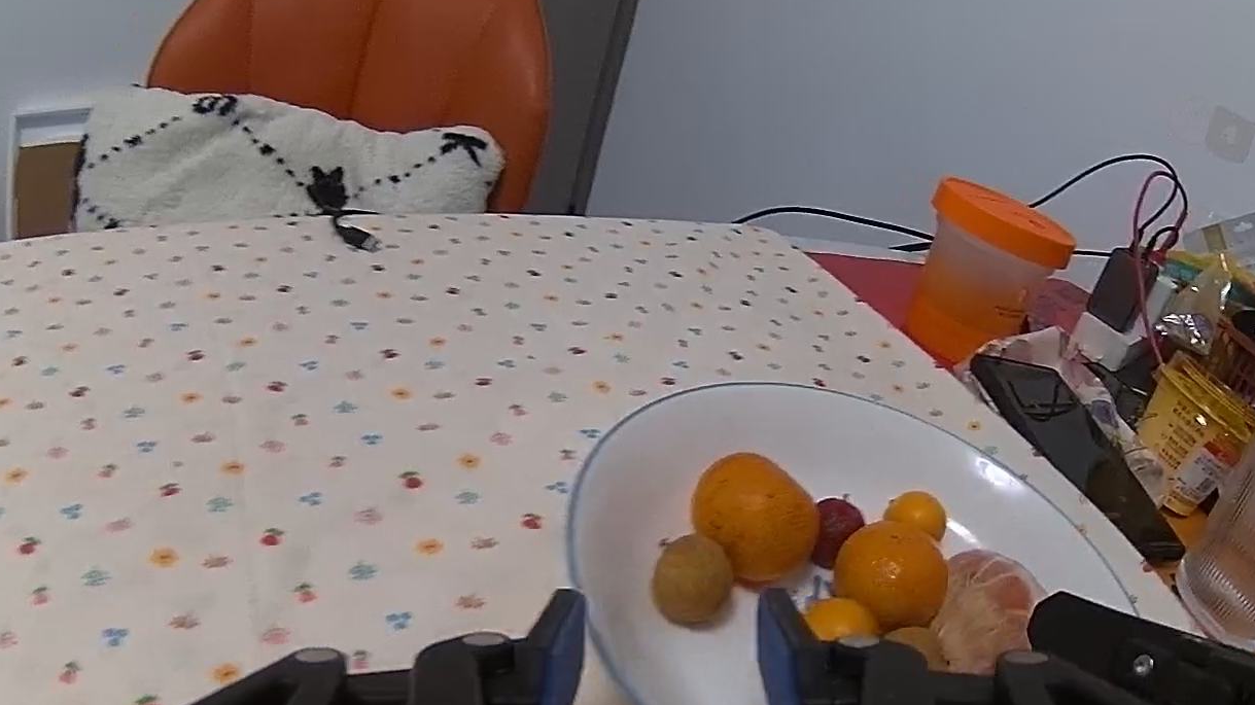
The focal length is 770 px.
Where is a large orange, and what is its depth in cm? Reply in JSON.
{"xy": [890, 567], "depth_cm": 23.5}
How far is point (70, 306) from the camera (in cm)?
27.9
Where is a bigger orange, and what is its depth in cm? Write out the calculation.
Pixel: (753, 507)
Endpoints: (711, 464), (798, 566)
Size in pixels = sqrt((798 - 711)^2 + (566 - 464)^2) = 134 px
Real size ≈ 4.3 cm
Distance from the camera = focal length * real size / size in pixels = 770 * 4.3 / 134 = 24.7 cm
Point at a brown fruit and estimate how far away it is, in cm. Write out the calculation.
Pixel: (690, 576)
Endpoints: (671, 621), (712, 540)
Size in pixels = sqrt((712 - 671)^2 + (621 - 540)^2) = 91 px
Real size ≈ 2.7 cm
Distance from the camera = focal length * real size / size in pixels = 770 * 2.7 / 91 = 22.8 cm
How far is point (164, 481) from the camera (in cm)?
22.0
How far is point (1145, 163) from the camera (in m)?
0.737
